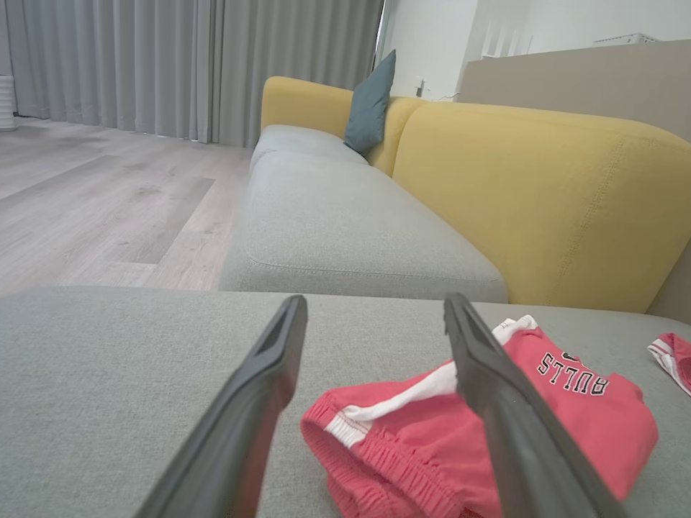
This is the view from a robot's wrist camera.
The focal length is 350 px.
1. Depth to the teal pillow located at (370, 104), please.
180.2 cm
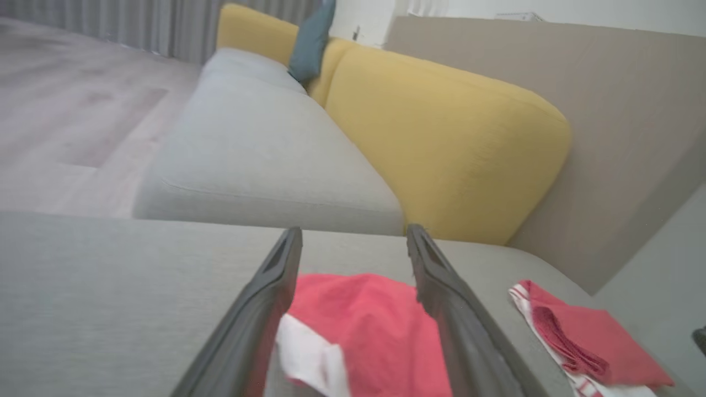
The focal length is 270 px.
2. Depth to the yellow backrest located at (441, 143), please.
64.5 cm
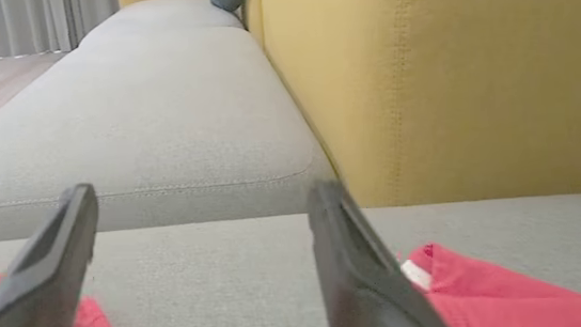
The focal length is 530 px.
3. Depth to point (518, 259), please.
36.4 cm
